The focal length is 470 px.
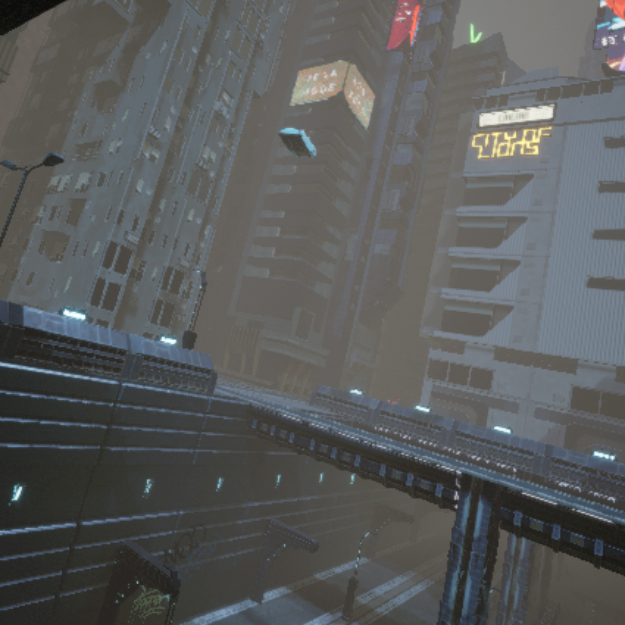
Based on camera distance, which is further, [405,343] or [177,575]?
[405,343]

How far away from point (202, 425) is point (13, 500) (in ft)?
32.3

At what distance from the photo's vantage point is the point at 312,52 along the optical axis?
6639cm

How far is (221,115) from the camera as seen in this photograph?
4202cm

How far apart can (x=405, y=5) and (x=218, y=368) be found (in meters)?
62.1

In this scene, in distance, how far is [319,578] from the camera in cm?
3809

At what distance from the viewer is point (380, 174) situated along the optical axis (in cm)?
6785

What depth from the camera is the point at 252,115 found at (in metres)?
64.4

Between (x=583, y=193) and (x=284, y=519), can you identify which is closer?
(x=284, y=519)

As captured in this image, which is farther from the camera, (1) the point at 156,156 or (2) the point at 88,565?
(1) the point at 156,156

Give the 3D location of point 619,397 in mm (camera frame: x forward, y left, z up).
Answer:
(55081, -32067, -8712)

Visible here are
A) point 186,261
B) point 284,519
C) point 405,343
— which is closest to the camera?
point 284,519

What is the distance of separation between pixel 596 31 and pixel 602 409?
4889cm

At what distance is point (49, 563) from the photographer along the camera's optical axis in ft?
61.5

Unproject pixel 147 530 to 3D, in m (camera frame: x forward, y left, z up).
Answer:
(23.03, 8.12, -10.53)

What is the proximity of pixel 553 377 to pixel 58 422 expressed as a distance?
5473 cm

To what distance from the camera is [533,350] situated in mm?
59297

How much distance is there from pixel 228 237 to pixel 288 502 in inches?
1475

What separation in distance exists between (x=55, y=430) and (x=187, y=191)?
26732 millimetres

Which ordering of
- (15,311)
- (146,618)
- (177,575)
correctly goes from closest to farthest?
(15,311) → (177,575) → (146,618)

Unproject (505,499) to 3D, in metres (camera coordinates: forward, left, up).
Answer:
(21.22, -7.77, -7.59)

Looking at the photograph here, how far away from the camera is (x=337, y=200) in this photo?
211ft

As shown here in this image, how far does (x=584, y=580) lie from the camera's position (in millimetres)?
62579
